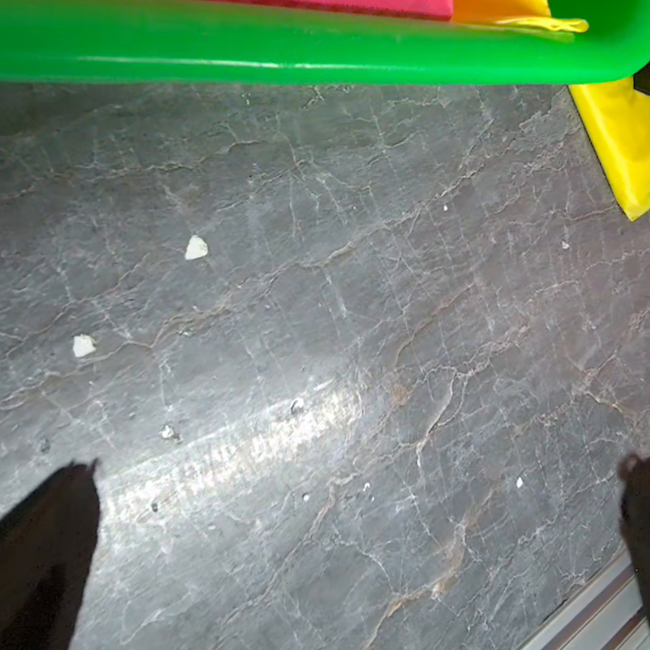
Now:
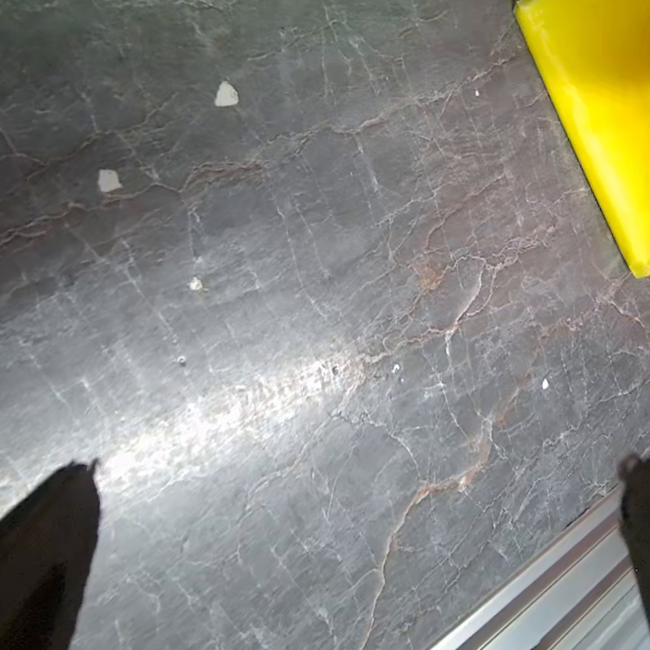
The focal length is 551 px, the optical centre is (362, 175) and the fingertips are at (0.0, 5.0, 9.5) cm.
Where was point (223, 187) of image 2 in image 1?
[194, 336]
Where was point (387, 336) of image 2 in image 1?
[358, 456]
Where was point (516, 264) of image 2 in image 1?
[488, 369]
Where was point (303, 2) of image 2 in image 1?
[270, 148]
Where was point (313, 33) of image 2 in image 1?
[280, 176]
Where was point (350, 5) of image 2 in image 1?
[317, 143]
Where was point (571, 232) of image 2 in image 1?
[544, 329]
